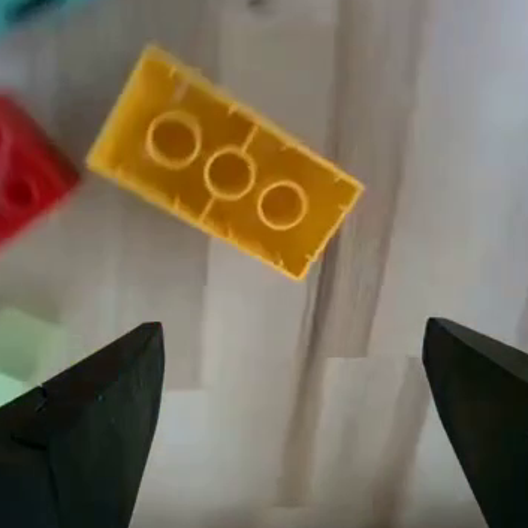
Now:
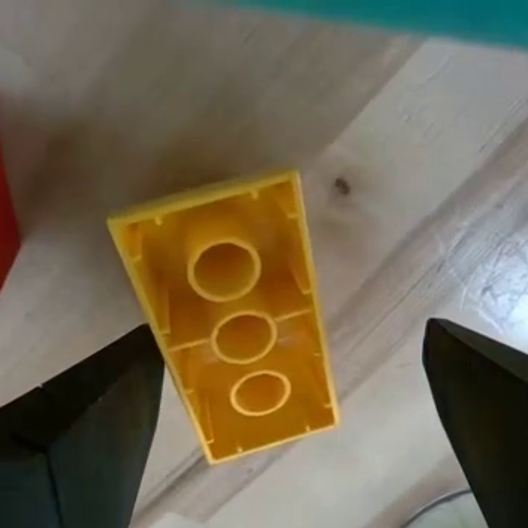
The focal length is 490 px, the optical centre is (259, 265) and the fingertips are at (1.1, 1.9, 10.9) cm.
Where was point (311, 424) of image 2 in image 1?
[341, 201]
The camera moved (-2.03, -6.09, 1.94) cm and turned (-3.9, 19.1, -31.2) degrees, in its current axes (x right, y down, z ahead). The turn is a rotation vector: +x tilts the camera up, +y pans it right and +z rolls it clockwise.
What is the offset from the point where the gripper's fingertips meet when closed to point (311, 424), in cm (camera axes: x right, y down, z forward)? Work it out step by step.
Match in image 1: (341, 201)
Lens distortion: small
With the camera's turn undone = (341, 201) rotated by (3.9, -19.1, 31.2) degrees = (215, 177)
Disparity in y = 177 - 424 = -247 px
Pixels from centre = 177 - 265 = -88 px
Depth = (focal length × move down - pixels from centre × move ahead) / disparity = (490 × (-6.09) - (-88) × 1.94) / (-247) = (-2984.1 - (-170.72)) / (-247) = -2813.38 / (-247) = 11.4 cm
Right of the camera = (x - centre x) × depth / focal length = (311 - 259) × 11.4 / 490 = 1.2 cm
Down from the camera = (y - centre y) × depth / focal length = (424 - 265) × 11.4 / 490 = 3.7 cm
Offset = (right, down, depth) - fingertips = (1.2, 3.7, 11.4) - (1.1, 1.9, 10.9) = (0.1, 1.8, 0.5) cm
Between the fingers? no
